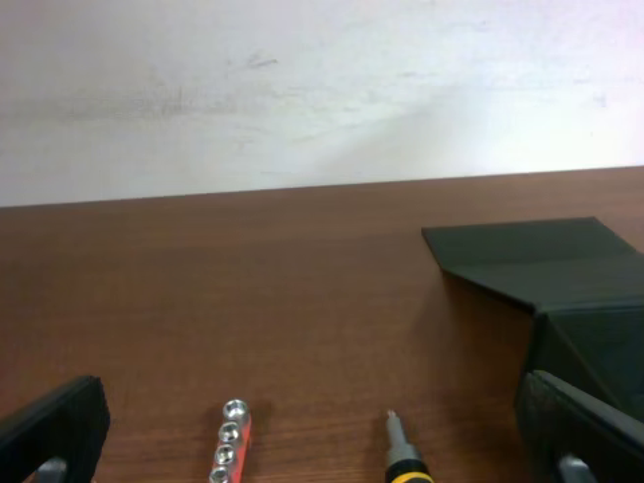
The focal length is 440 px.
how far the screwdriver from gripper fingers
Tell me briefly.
Right now, the screwdriver is 17.5 centimetres from the gripper tips.

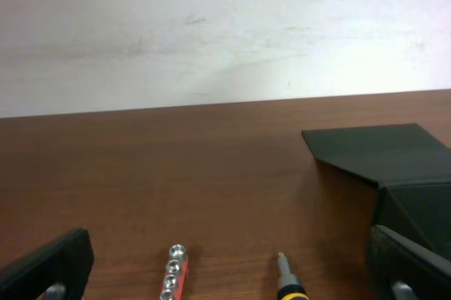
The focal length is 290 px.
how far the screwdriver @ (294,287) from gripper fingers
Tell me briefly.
Right now, the screwdriver @ (294,287) is 17.3 centimetres from the gripper tips.

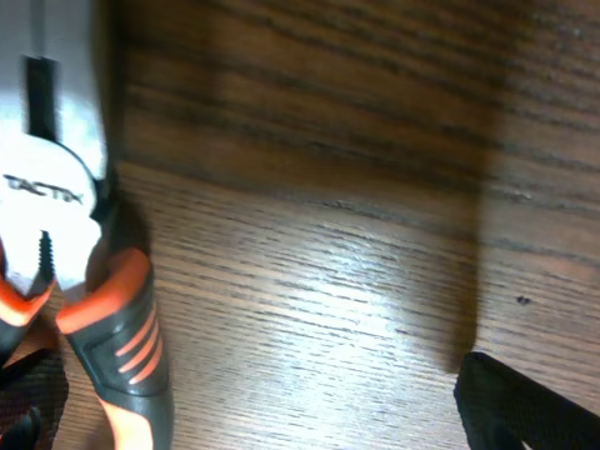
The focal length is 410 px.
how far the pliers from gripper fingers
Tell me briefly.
Right now, the pliers is 5.4 centimetres from the gripper tips.

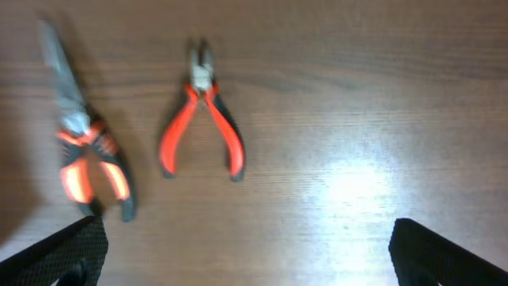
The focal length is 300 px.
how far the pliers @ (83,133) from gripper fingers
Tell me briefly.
Right now, the pliers @ (83,133) is 18.0 centimetres from the gripper tips.

